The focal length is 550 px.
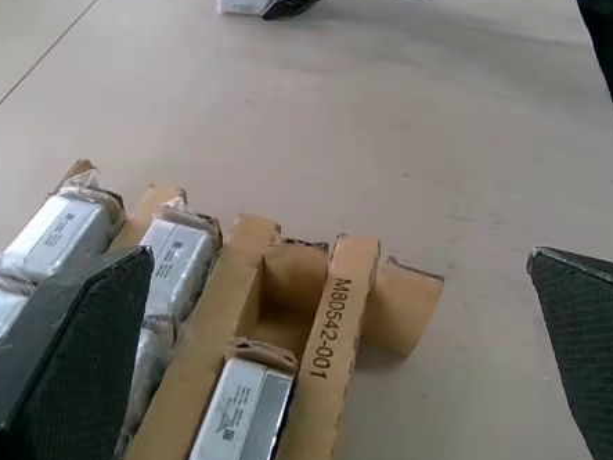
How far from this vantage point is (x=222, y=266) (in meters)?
0.21

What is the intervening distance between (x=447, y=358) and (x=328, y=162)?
12.5cm

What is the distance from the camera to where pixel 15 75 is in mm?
321

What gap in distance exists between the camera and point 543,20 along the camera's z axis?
1.381ft

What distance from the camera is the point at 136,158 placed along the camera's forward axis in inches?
11.36

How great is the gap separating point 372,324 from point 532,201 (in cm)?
12.8

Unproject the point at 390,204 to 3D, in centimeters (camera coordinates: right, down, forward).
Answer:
(4.3, -1.3, 27.9)

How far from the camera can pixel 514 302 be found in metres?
0.24

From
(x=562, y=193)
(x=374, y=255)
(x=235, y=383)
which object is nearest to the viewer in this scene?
(x=235, y=383)

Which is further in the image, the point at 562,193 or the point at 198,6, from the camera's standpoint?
the point at 198,6

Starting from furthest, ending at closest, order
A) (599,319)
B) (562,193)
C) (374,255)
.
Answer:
(562,193)
(374,255)
(599,319)

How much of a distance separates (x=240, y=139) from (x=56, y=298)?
0.24m

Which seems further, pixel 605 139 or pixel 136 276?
pixel 605 139

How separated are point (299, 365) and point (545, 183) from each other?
189 millimetres

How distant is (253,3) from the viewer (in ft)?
1.27

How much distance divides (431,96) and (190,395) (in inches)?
9.81

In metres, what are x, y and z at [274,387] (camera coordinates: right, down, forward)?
(-0.010, 0.049, 0.169)

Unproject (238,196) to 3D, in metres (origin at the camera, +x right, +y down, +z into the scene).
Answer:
(-0.034, -0.017, 0.276)

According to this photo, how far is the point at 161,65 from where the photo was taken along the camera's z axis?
1.130 feet

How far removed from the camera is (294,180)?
286 millimetres

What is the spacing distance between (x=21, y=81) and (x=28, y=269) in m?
0.18

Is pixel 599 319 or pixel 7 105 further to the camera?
pixel 7 105

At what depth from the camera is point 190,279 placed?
0.638ft
